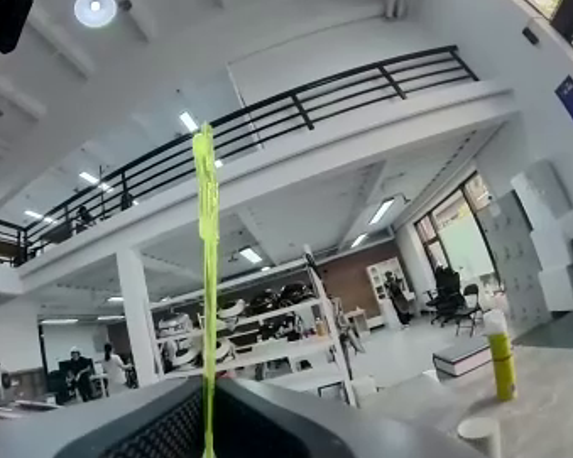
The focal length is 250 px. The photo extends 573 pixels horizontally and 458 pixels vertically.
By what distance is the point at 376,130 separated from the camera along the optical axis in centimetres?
283.2

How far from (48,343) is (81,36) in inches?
255.30

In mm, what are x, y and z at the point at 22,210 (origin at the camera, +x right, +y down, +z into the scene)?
(-7721, -796, 5044)

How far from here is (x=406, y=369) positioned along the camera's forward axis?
3555 millimetres

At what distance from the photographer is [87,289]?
421.3 centimetres

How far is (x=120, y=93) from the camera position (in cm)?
373.1

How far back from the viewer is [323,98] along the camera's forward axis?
3283mm

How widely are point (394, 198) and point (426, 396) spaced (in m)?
4.05

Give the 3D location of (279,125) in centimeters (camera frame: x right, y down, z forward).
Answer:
(-4.8, -131.2, 323.1)

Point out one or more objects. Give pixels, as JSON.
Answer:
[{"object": "stick", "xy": [207, 320]}, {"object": "cup", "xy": [479, 435]}]

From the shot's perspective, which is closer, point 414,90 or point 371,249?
point 414,90

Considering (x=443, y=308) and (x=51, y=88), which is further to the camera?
(x=443, y=308)

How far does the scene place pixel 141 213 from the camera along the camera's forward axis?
8.894 feet

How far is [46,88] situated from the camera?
323.8cm

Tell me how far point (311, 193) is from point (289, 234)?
4.831 feet

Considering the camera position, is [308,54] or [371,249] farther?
[371,249]

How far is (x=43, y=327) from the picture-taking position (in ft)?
12.26

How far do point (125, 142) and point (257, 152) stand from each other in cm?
433.9
